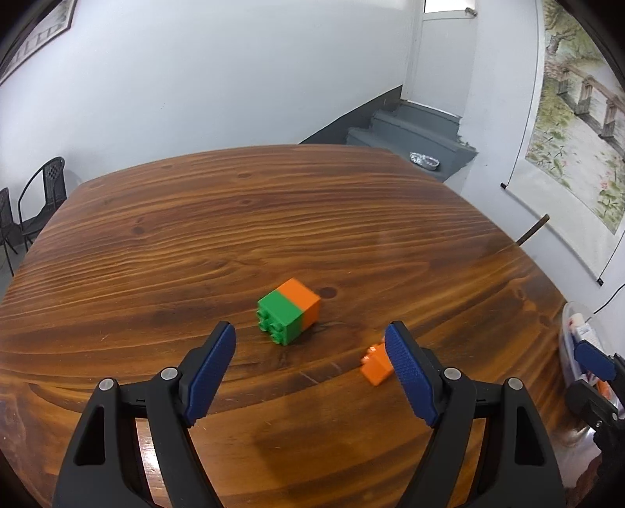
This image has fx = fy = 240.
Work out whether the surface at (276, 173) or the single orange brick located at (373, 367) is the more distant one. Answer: The surface at (276, 173), by depth.
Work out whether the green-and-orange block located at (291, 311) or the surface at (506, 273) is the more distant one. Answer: The surface at (506, 273), by depth.
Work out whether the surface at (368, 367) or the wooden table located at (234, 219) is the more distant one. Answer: The wooden table located at (234, 219), by depth.
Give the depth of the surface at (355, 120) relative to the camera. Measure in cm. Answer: Approximately 175.0 cm.
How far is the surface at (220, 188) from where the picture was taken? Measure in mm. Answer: Approximately 387 mm.
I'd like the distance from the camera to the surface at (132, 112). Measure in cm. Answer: Close to 111.1 cm.
